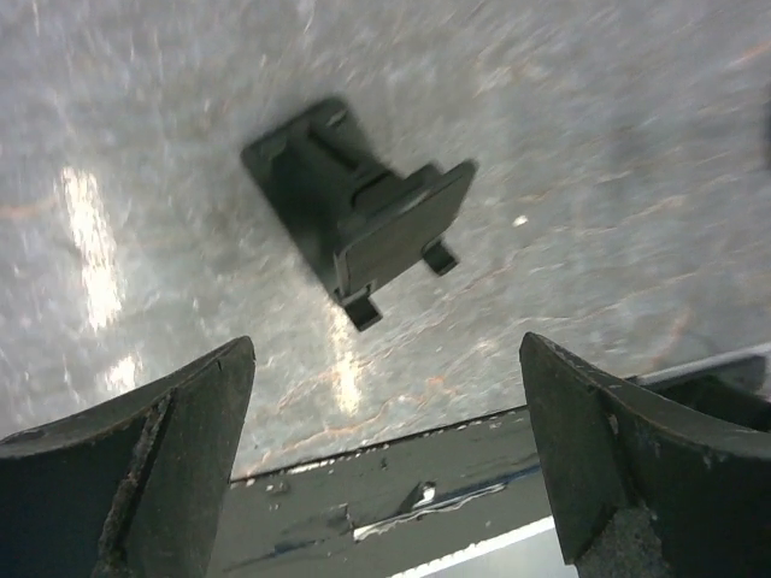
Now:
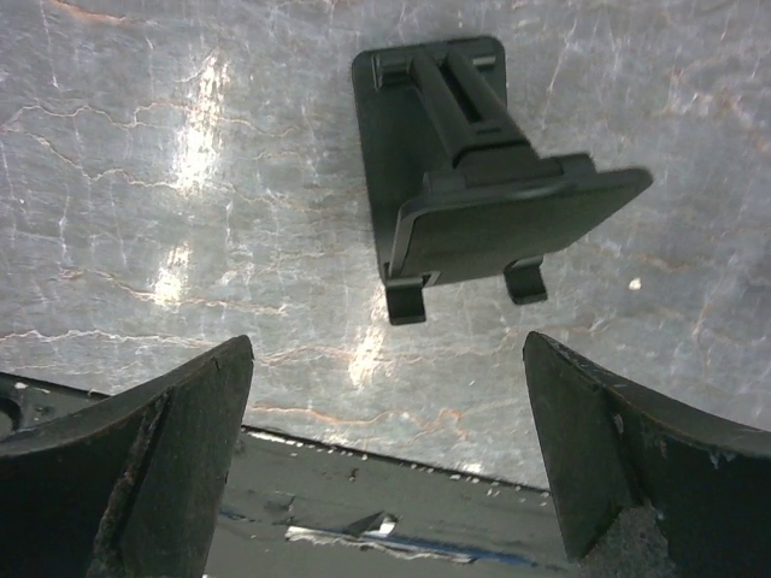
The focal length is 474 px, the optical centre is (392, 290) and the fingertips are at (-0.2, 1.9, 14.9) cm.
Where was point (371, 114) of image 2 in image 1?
[273, 188]
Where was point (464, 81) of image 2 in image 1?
[330, 139]
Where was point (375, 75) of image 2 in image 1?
[264, 161]
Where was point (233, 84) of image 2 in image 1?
[158, 211]
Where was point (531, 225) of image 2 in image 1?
[421, 222]
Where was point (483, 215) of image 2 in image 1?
[391, 234]
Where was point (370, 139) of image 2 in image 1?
[280, 206]
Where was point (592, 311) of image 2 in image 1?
[500, 254]
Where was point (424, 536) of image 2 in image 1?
[461, 485]
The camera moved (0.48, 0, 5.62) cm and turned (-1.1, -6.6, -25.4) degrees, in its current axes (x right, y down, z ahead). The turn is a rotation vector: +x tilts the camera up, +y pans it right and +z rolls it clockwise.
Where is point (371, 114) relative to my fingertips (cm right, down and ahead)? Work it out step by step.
In image 1: (273, 188)
Lens distortion: small
Without the rotation = (273, 188) rotated by (1.1, 6.6, 25.4) degrees = (384, 151)
Shift in y = 151 - 114 = 37 px
Pixels from centre = 151 - 290 = -139 px
Depth = (focal length × move down - pixels from centre × move ahead) / shift = (474 × 0 - (-139) × 5.62) / 37 = (0 - (-781.18)) / 37 = 781.18 / 37 = 21.1 cm
Right of the camera = (x - centre x) × depth / focal length = (371 - 392) × 21.1 / 474 = -0.9 cm
Down from the camera = (y - centre y) × depth / focal length = (114 - 290) × 21.1 / 474 = -7.8 cm
Offset = (right, down, depth) - fingertips = (-0.9, -7.8, 21.1) - (-0.2, 1.9, 14.9) = (-0.7, -9.7, 6.2) cm
Would closing now pinch that exact spot? no
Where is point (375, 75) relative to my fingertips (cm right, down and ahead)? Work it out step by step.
In image 1: (264, 161)
Lens distortion: small
Without the rotation = (264, 161) rotated by (1.1, 6.6, 25.4) degrees = (387, 123)
Shift in y = 123 - 75 = 48 px
Pixels from centre = 123 - 290 = -167 px
Depth = (focal length × move down - pixels from centre × move ahead) / shift = (474 × 0 - (-167) × 5.62) / 48 = (0 - (-938.54)) / 48 = 938.54 / 48 = 19.6 cm
Right of the camera = (x - centre x) × depth / focal length = (375 - 392) × 19.6 / 474 = -0.7 cm
Down from the camera = (y - centre y) × depth / focal length = (75 - 290) × 19.6 / 474 = -8.9 cm
Offset = (right, down, depth) - fingertips = (-0.7, -8.9, 19.6) - (-0.2, 1.9, 14.9) = (-0.5, -10.8, 4.7) cm
Would closing now pinch that exact spot? no
